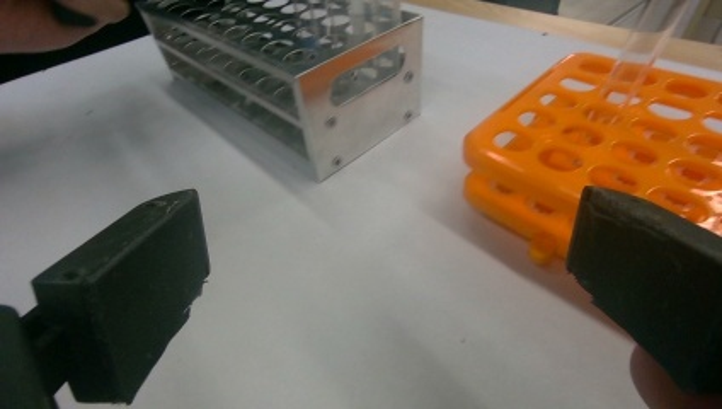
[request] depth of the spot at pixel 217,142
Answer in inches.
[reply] approximately 11.3 in
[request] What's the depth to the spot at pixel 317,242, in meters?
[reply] approximately 0.208 m
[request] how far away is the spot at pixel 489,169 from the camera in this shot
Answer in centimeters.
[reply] approximately 17.5 cm
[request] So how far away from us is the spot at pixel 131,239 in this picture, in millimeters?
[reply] approximately 66 mm
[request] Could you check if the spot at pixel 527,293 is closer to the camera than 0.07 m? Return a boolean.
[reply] false
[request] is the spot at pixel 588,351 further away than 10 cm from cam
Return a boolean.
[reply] true
